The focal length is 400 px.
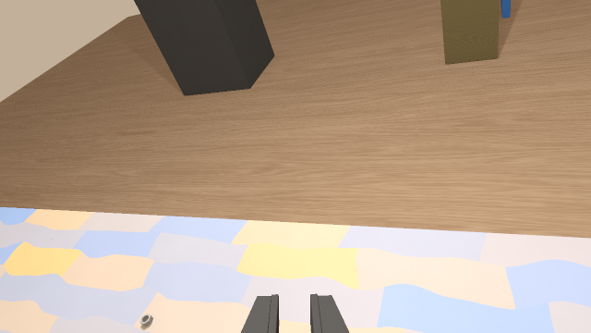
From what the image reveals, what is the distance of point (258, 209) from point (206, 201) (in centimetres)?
29.1

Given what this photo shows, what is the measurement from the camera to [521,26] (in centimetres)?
219.8

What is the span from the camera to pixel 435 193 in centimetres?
145.0

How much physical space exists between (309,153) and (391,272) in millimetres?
1543

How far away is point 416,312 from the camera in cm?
30.3

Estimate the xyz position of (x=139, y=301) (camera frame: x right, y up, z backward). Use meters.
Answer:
(-0.153, -0.132, -0.394)

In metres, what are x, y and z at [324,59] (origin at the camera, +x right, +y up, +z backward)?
(0.190, 0.698, -2.622)

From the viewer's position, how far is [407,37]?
251.0cm

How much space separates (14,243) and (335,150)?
141.6cm

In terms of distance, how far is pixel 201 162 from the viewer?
6.858 ft

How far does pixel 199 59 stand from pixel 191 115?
1.190 feet

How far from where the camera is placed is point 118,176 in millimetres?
2238

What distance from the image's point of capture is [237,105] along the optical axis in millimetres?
2475

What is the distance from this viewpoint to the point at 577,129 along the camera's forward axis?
1.485 meters

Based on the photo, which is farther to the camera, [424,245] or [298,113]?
[298,113]

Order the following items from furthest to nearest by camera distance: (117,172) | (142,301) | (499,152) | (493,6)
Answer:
(117,172) → (493,6) → (499,152) → (142,301)

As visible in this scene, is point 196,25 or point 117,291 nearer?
point 117,291
